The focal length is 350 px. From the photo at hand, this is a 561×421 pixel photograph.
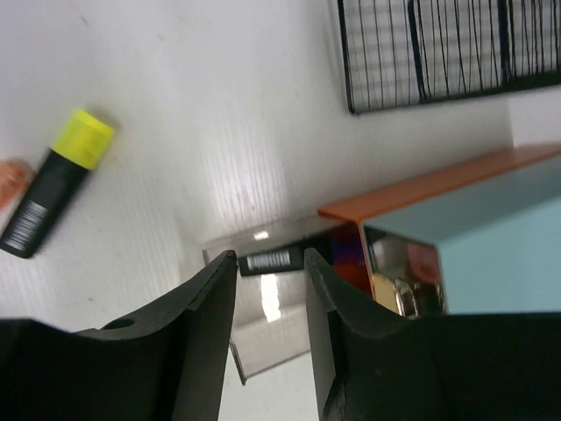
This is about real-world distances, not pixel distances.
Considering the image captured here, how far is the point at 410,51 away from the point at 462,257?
21.9 cm

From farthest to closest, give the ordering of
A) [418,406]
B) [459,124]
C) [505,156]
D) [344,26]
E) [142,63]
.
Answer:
[459,124], [505,156], [344,26], [142,63], [418,406]

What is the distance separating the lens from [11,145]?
0.742 ft

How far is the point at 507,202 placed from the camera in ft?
0.618

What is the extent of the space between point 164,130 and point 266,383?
226mm

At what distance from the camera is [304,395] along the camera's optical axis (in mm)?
312

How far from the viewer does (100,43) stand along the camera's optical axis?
234 millimetres

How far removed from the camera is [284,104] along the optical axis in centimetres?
27.6

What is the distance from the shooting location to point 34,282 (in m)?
0.239

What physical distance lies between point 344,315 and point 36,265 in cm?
24.5

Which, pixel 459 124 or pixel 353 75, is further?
pixel 459 124

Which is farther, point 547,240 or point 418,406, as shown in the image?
point 547,240

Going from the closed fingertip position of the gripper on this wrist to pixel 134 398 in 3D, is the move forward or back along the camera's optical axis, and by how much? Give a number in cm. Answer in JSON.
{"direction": "back", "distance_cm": 9.2}

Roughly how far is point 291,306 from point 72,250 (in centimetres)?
17.5

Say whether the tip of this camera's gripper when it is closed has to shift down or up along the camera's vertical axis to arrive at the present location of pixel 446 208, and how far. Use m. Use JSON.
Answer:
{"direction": "up", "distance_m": 0.022}

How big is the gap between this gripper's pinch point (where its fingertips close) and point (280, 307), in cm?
15.8

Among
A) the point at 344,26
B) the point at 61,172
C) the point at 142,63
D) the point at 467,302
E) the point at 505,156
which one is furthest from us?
the point at 505,156

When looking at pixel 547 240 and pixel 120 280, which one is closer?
pixel 547 240

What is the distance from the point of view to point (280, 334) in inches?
11.73

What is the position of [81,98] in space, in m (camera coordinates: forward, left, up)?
(0.235, 0.138, 0.078)

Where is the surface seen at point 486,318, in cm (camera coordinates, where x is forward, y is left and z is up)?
(3.4, -2.0, -1.0)

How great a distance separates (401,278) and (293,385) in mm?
171

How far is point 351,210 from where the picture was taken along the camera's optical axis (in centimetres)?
25.4

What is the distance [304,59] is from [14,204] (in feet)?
0.770

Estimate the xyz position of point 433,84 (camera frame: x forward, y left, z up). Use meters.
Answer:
(0.312, -0.137, 0.117)

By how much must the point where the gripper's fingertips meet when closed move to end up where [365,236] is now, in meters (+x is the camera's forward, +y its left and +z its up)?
(0.072, -0.058, 0.004)

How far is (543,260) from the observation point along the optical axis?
0.176m
